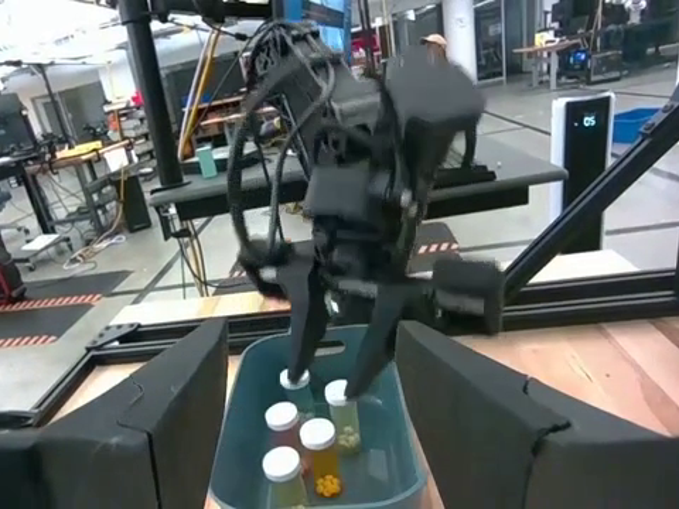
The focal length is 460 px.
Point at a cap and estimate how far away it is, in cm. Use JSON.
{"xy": [283, 458], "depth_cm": 33.4}
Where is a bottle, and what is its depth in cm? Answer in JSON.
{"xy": [317, 430], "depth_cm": 35.8}
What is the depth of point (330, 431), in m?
0.353
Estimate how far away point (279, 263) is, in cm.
34.6
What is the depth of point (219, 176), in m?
1.009
